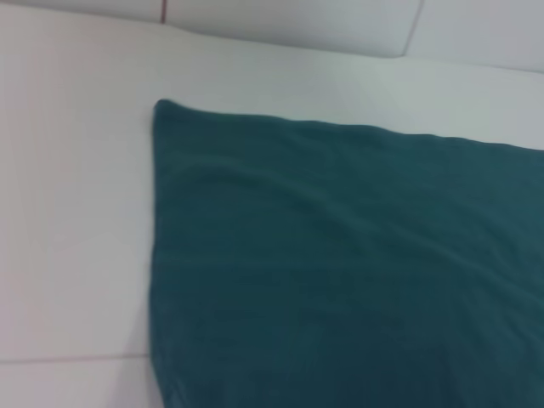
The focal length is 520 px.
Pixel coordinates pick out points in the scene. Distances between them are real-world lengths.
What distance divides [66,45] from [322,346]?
0.48m

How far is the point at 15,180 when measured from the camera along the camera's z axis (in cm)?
39.6

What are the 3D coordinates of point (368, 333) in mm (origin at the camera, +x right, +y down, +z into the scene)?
(66, 81, 334)

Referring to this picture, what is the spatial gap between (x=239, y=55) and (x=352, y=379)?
50.1 cm

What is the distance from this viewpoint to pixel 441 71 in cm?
79.7

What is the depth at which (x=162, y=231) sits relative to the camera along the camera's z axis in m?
0.37

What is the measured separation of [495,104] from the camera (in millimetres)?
725

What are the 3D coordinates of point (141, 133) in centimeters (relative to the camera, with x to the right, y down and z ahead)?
(-11.7, -6.9, 48.7)

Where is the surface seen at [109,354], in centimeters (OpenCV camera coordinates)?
(-8.7, 8.2, 28.8)

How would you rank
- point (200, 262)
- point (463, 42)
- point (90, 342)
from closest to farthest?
1. point (90, 342)
2. point (200, 262)
3. point (463, 42)

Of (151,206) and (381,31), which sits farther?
(381,31)

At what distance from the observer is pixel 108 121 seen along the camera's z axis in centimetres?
49.1

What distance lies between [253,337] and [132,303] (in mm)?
78

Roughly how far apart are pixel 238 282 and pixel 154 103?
10.48 inches

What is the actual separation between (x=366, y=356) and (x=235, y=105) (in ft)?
1.10

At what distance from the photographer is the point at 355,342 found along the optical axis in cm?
32.6

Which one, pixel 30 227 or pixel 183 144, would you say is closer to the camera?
pixel 30 227

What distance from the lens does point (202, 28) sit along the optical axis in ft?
2.44

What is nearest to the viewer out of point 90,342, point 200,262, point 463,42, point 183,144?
point 90,342

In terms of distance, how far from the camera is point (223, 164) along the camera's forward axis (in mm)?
459

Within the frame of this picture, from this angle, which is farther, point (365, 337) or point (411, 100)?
point (411, 100)

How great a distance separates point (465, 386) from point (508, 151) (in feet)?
1.22

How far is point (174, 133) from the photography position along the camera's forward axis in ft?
1.59
